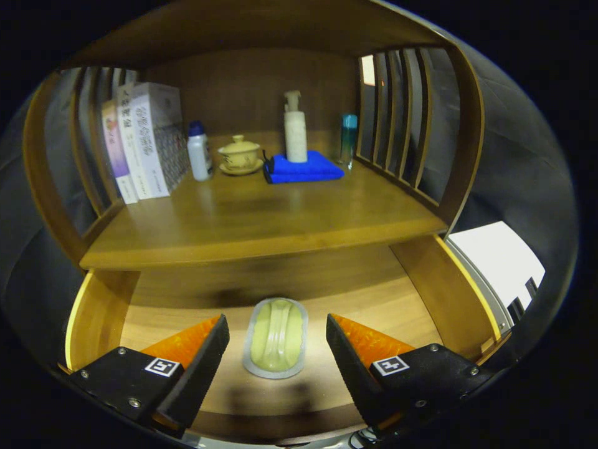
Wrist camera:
- camera range gap the point at (269, 132) over the folded blue cloth at (304, 168): 0.072 m
- more remote of the point at (343, 185) and the desk at (258, 224): the point at (343, 185)
- depth to the point at (251, 312): 0.250 m
- Euclidean the small white bottle at (199, 153)–the desk at (258, 224): 0.209 m
- the point at (114, 158) camera depth: 0.220 m
- dist the white pump bottle at (295, 131) to the thin teal bottle at (349, 138): 0.118 m
- the small white bottle at (199, 153) depth value: 0.313 m
